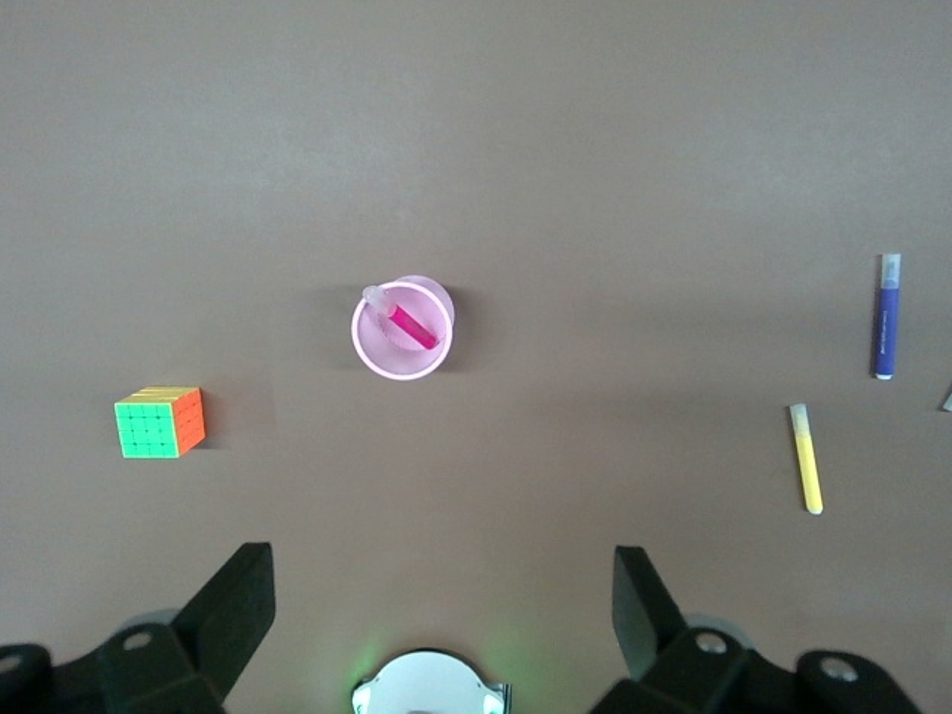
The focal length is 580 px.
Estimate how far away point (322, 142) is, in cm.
56.9
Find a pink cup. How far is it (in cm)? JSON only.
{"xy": [388, 350], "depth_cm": 58.2}
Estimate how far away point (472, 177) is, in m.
0.573
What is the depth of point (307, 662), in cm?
71.3
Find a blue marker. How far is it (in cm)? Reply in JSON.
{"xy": [887, 326], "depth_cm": 58.7}
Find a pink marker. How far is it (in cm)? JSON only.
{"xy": [375, 296], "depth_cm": 49.4}
